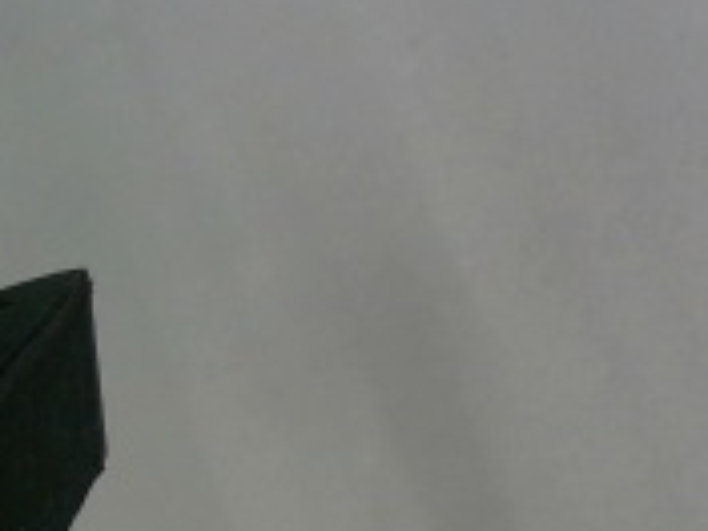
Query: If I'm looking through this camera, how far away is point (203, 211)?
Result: 21.6 cm
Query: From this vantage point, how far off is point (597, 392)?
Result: 20.7 cm
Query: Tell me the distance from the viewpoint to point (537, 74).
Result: 21.2 cm
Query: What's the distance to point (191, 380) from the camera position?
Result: 21.4 cm
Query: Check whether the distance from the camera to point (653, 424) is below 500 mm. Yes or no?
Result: Yes
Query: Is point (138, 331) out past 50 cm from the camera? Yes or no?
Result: No
